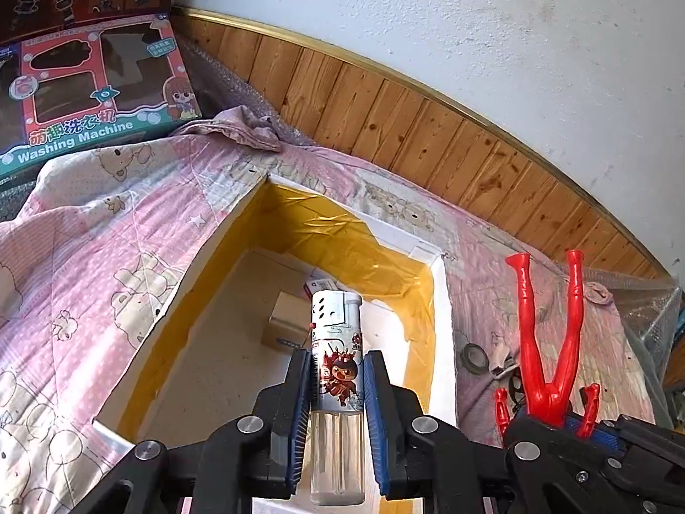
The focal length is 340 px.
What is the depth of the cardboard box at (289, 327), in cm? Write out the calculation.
Real span ≈ 5.9 cm
Edges: (281, 351), (300, 298)
Span in pixels = √((300 − 281)² + (351 − 298)²) = 56 px
Depth = focal length × real span / span in pixels = 340 × 5.9 / 56 = 35.8 cm
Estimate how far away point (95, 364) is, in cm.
25.4
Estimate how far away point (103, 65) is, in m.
0.42
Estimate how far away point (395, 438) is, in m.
0.07
